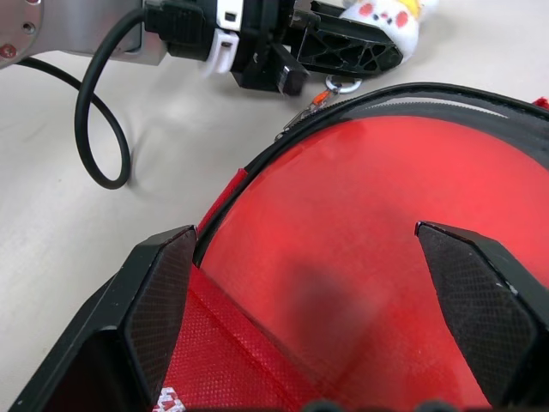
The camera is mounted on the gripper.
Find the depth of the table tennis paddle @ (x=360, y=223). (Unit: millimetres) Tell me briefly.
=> 153 millimeters.
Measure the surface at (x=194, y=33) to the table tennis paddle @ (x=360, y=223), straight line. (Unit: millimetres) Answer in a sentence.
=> My estimate is 123 millimeters.
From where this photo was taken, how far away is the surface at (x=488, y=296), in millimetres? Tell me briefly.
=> 70 millimeters.
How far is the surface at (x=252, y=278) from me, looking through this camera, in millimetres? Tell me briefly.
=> Roughly 148 millimeters.
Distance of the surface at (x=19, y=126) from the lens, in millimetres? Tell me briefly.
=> About 262 millimeters.
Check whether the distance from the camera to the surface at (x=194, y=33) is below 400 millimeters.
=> Yes
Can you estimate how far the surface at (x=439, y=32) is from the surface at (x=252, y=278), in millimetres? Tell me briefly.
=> About 219 millimeters.
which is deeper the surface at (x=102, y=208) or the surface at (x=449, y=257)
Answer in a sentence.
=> I think the surface at (x=102, y=208).
